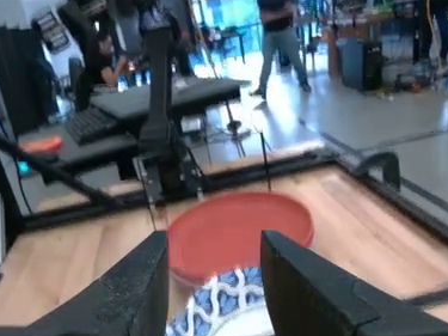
the blue-and-white plate near 224,319 side relative to gripper (left/right):
Right.
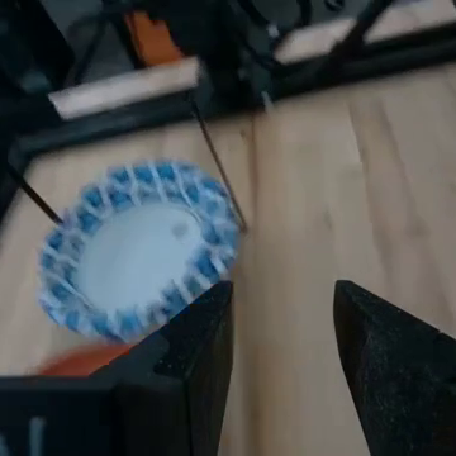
the blue-and-white plate near 139,251 side relative to gripper (left/right):
Left.
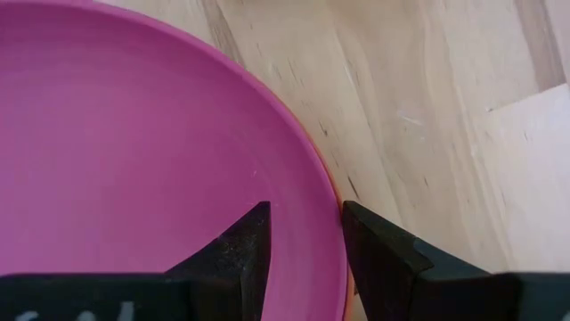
the magenta plate near 151,141 side relative to gripper (left/right):
Left.
